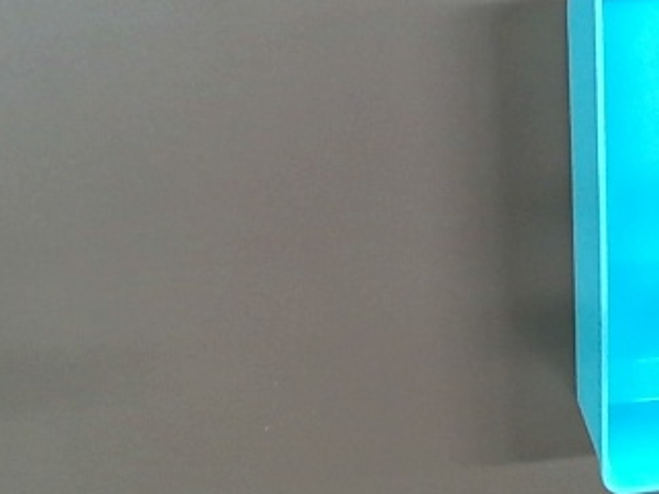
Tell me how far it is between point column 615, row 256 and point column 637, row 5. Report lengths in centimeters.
17cm
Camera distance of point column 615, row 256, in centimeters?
54cm
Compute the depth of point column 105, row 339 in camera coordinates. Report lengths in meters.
0.57m
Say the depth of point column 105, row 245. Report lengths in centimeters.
56cm
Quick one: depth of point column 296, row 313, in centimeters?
56cm
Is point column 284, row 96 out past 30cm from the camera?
Yes
